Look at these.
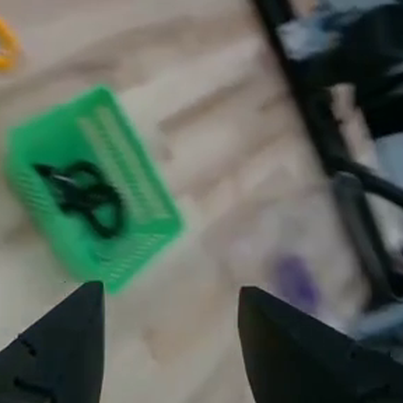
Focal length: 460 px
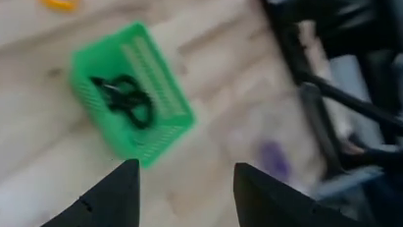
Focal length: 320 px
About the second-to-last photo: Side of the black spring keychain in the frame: left.
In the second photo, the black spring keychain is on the left.
